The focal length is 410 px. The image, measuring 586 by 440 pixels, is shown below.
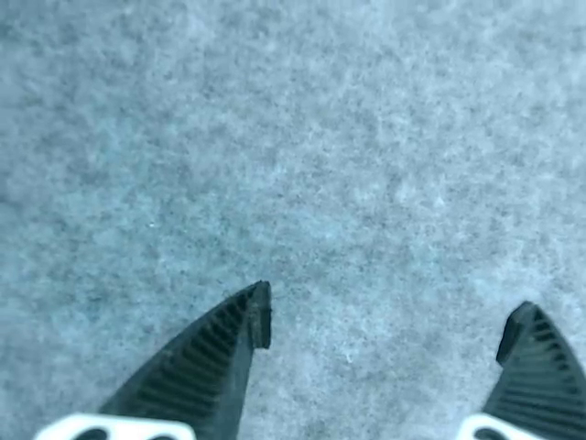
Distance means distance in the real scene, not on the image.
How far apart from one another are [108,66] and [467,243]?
122mm

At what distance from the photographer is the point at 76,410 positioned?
0.398 ft

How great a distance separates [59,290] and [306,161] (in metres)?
0.082

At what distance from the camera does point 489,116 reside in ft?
0.432

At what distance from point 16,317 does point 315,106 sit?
4.28 inches

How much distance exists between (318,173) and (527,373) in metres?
0.075

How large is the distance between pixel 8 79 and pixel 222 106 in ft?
0.207

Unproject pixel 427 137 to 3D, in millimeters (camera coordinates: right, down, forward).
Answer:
(39, -26, 130)

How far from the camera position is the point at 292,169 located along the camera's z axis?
0.127m

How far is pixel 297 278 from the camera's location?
4.97 inches

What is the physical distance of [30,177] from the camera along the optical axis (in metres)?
0.122

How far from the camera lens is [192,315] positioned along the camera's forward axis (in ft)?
0.406

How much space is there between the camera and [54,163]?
123mm

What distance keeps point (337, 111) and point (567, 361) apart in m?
0.088

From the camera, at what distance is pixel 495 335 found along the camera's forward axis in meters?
0.130

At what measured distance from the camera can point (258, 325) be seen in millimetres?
108

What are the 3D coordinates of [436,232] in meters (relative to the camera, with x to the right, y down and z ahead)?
(0.042, 0.004, 0.129)

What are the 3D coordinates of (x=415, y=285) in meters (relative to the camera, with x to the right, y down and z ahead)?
(0.035, 0.020, 0.129)
